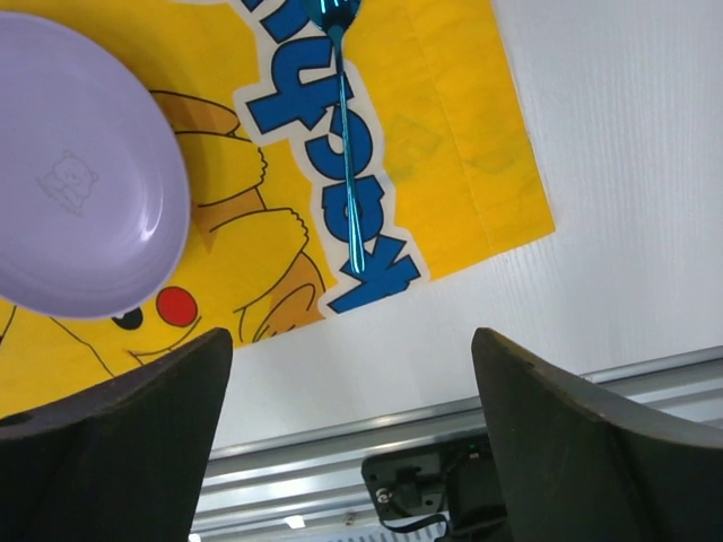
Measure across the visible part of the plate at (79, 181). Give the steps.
True size: about 18.5 cm
Opposite edges: (95, 44), (95, 317)
Size in the image = 317 - 44 = 273 px
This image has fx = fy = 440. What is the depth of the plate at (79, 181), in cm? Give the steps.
Depth = focal length * true size / size in the image = 440 * 18.5 / 273 = 29.8 cm
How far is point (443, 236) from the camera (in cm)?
31.3
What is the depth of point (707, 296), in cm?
31.9
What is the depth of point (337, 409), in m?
0.377
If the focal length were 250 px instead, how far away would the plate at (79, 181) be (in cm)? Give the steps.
Depth = focal length * true size / size in the image = 250 * 18.5 / 273 = 16.9 cm
